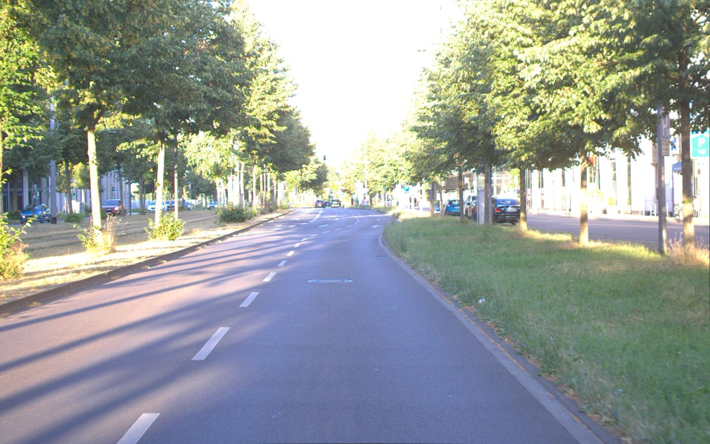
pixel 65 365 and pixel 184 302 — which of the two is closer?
pixel 65 365

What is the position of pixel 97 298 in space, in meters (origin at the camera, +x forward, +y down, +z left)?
(20.47, 1.30, 4.13)

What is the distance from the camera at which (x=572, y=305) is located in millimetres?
16030

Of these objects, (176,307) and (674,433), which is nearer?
(674,433)

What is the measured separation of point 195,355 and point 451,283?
9.86m

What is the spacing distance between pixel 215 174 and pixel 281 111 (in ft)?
30.9

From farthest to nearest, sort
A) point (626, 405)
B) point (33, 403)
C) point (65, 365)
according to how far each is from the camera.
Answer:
point (65, 365)
point (33, 403)
point (626, 405)

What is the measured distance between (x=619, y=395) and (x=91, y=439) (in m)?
3.90

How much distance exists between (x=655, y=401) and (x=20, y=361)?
6375mm

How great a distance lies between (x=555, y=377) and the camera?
10.9 meters

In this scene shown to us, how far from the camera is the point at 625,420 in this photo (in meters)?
8.63

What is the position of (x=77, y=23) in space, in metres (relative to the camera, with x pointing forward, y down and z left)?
(21.05, -3.20, 4.57)

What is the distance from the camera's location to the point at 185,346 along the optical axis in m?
13.7

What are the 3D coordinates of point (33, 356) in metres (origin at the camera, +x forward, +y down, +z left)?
(12.96, 1.41, 3.27)

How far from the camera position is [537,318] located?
14835 mm

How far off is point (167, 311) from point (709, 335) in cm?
802

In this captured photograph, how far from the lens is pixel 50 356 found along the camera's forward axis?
1280cm

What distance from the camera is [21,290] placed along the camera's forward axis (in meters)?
20.3

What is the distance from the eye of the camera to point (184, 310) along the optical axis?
59.9 feet

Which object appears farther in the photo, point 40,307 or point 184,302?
point 184,302

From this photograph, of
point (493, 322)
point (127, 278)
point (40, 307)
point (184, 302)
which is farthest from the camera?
point (127, 278)

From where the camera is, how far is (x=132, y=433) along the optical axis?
8632 mm

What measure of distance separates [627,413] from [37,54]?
642 inches
